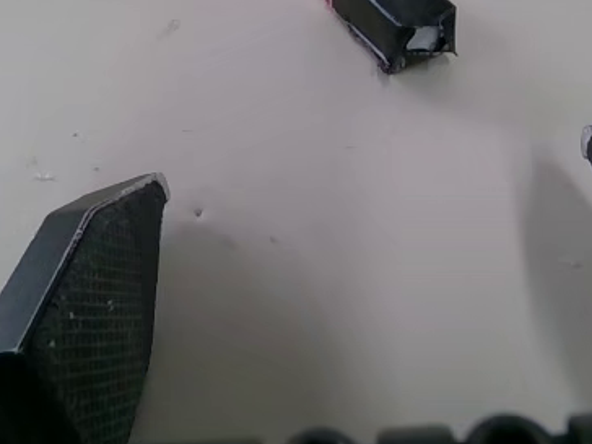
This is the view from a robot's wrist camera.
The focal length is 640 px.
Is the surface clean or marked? Marked with small specks
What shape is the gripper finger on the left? It is a wedge that narrows to a blunt tip.
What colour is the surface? Pale grey or off-white
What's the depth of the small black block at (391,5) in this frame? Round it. 12 cm
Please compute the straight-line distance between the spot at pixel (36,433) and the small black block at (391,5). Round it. 9 cm
